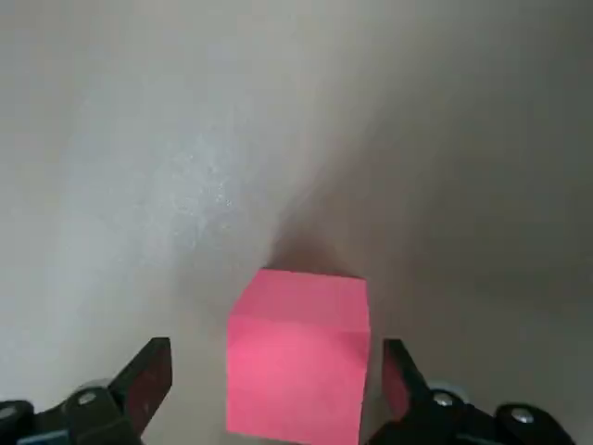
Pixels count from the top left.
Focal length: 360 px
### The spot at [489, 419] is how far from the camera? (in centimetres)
9.6 centimetres

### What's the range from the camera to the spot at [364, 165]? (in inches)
7.3 inches

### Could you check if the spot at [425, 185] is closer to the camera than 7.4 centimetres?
No

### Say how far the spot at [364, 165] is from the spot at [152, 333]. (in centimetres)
16.6 centimetres

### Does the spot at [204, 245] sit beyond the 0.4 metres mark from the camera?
No

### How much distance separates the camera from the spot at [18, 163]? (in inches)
8.4 inches

